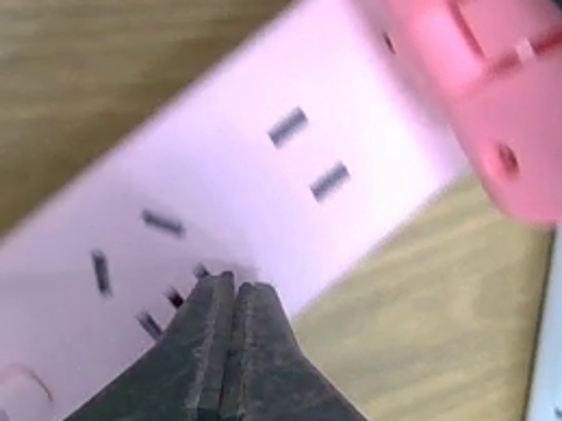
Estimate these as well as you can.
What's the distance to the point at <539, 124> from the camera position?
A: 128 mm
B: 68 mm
A
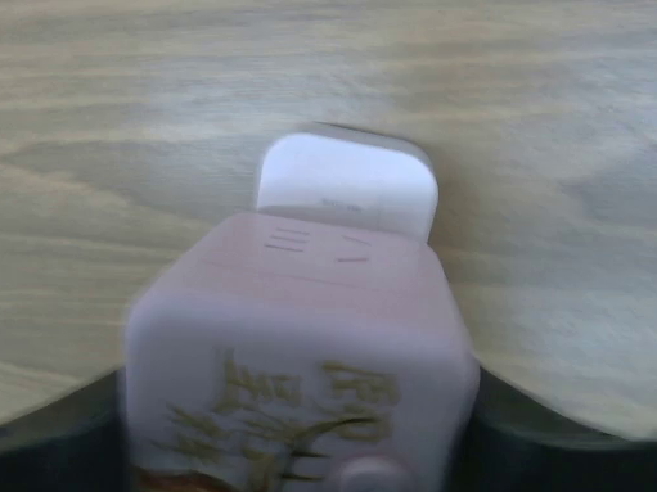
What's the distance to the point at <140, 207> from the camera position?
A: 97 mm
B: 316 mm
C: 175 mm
C
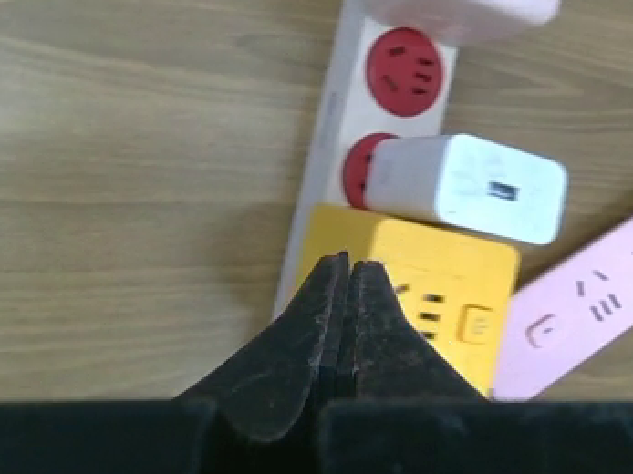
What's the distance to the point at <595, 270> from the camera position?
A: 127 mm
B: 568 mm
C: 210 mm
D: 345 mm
D
